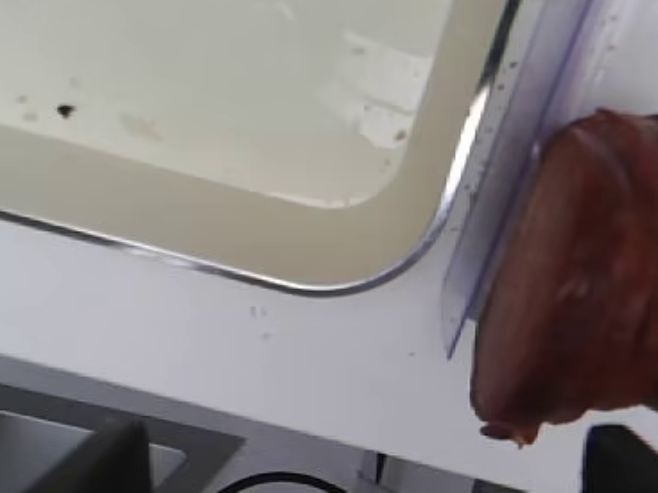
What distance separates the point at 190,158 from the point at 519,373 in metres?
0.101

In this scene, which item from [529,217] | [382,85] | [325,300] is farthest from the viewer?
[325,300]

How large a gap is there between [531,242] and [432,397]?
9.3cm

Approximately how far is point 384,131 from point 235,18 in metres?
0.042

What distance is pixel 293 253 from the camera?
0.668ft

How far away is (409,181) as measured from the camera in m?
0.208

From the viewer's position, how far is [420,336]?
232 mm

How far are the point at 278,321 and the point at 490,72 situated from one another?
9.6 centimetres

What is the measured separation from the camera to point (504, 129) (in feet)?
0.662

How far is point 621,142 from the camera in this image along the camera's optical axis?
0.510ft

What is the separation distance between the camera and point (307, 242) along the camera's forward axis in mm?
207

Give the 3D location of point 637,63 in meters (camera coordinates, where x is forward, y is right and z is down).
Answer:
(0.190, 0.068, -0.040)

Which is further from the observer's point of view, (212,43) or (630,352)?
(212,43)

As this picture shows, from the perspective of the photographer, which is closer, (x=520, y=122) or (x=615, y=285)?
(x=615, y=285)

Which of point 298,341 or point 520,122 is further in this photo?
point 298,341

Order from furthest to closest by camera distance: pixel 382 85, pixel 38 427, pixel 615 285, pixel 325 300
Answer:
pixel 38 427 > pixel 325 300 > pixel 382 85 > pixel 615 285

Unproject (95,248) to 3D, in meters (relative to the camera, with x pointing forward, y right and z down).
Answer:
(0.229, -0.060, 0.000)

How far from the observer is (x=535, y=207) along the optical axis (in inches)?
6.41

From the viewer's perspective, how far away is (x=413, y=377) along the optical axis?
0.239 metres

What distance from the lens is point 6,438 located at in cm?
46.5

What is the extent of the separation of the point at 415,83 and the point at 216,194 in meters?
0.055

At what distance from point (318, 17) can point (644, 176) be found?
81 mm

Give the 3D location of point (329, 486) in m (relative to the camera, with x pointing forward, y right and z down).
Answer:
(0.423, 0.000, 0.116)
